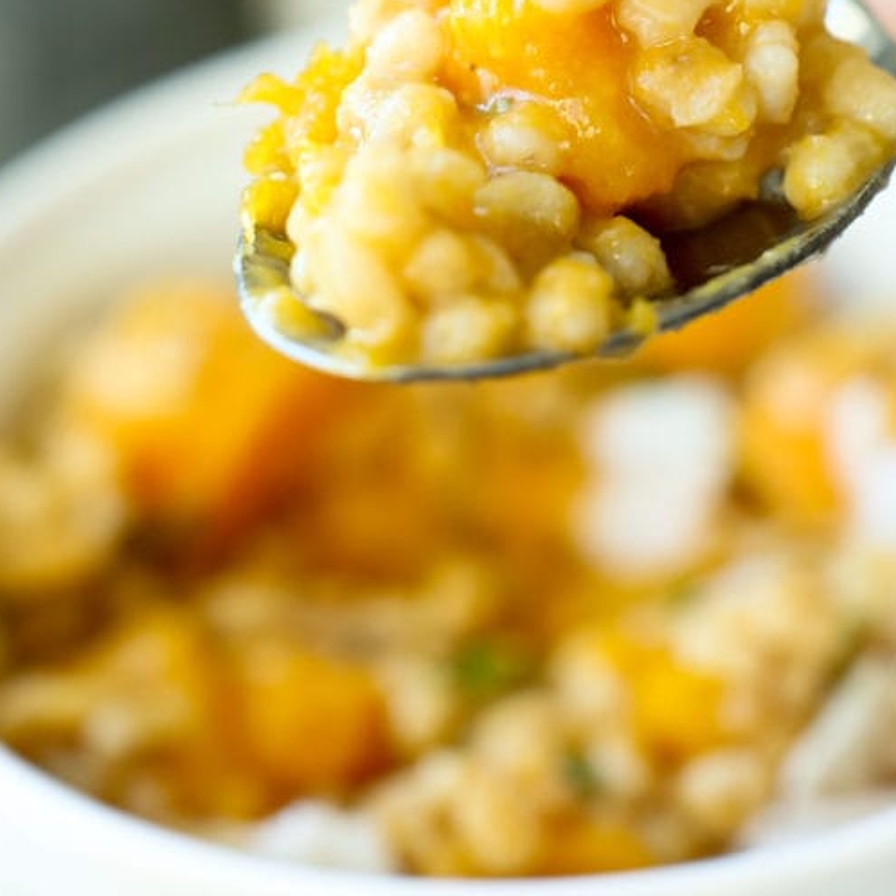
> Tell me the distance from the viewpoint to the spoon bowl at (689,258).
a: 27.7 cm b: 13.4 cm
a
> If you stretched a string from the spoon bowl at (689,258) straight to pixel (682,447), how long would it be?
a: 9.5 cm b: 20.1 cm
a
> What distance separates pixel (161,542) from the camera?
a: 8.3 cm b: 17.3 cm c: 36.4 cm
c
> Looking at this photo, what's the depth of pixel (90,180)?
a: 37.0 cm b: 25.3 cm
a
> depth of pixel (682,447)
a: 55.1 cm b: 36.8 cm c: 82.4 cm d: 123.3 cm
b
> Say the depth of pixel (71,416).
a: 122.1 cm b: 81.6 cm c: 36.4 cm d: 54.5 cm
c
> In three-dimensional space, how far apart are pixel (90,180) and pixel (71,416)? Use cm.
2.6 cm
